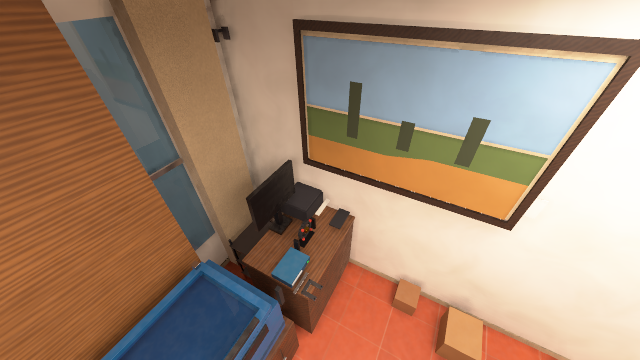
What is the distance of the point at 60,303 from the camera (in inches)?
46.07

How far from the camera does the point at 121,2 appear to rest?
1.165 metres

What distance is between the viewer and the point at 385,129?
1.537 metres

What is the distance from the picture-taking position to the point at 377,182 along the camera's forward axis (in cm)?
180.4

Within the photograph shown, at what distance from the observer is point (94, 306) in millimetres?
1313

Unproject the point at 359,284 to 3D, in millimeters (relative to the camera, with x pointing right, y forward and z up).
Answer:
(416, 2551, -1100)

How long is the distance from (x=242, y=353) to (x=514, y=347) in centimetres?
231.1

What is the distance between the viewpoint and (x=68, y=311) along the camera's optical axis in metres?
1.211

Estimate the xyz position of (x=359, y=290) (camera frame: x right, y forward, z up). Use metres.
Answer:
(0.408, 2.503, -1.142)

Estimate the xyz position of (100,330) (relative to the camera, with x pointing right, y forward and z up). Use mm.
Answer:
(-1252, 1382, -858)

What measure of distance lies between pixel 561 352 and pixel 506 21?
2581 millimetres

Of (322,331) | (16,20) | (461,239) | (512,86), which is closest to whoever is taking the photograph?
(16,20)

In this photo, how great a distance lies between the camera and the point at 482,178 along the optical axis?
4.642 feet

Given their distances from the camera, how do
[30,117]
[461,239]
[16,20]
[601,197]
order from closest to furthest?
[16,20], [30,117], [601,197], [461,239]

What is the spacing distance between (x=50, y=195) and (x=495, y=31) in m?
1.999

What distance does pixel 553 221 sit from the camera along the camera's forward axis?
1421 millimetres

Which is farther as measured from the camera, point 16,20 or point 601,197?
point 601,197

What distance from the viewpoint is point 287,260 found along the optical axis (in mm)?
1870

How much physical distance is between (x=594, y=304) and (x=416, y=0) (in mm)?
2196

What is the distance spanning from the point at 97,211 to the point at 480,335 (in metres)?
2.730

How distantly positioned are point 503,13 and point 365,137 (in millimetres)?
880
